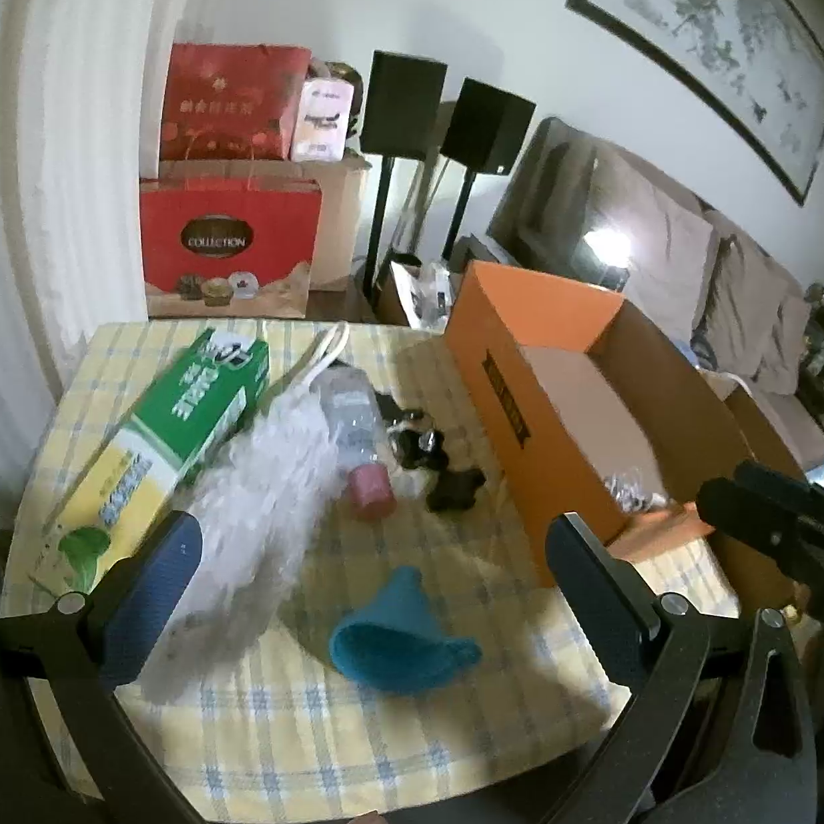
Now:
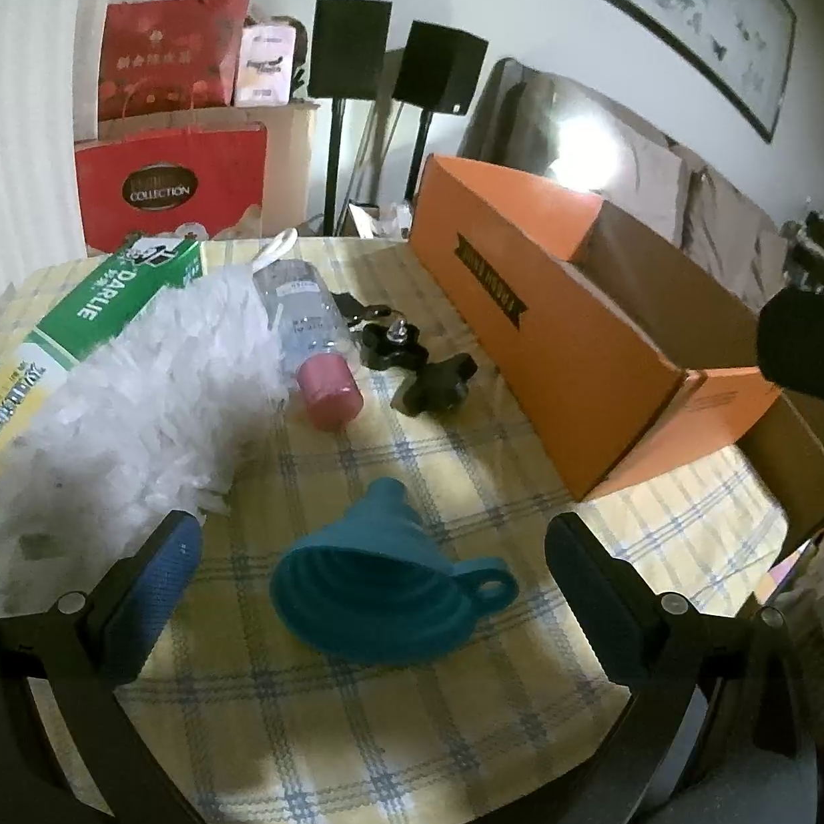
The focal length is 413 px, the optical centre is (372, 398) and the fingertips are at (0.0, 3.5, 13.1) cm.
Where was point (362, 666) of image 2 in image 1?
[380, 690]
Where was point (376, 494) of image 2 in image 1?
[398, 579]
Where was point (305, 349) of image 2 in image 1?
[355, 457]
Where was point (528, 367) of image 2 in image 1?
[525, 480]
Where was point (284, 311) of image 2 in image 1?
[342, 428]
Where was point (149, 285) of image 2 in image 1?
[231, 389]
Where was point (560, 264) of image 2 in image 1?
[556, 406]
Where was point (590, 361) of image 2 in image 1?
[568, 493]
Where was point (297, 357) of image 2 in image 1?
[350, 464]
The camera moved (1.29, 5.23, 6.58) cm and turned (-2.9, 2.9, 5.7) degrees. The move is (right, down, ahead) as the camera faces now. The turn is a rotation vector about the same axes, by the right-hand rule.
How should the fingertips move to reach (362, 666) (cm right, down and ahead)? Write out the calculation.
Match in image 1: (380, 690)
Lens distortion: too large to triangulate
Estimated depth: about 12.5 cm
Right of the camera: about -0.3 cm
Down from the camera: about 9.6 cm
Offset = (right, down, depth) - fingertips = (-0.3, 9.6, 12.5) - (0.0, 3.5, 13.1) = (-0.3, 6.1, -0.6) cm
If I closed now, would that point be between the fingertips? no
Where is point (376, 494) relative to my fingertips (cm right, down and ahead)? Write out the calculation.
Match in image 1: (398, 579)
Lens distortion: too large to triangulate
Estimated depth: about 16.5 cm
Right of the camera = (x - centre x) * depth / focal length = (376 - 372) * 16.5 / 413 = 0.2 cm
Down from the camera = (y - centre y) * depth / focal length = (494 - 398) * 16.5 / 413 = 3.8 cm
Offset = (right, down, depth) - fingertips = (0.2, 3.8, 16.5) - (0.0, 3.5, 13.1) = (0.2, 0.3, 3.4) cm
If I closed now, would that point be between the fingertips? no
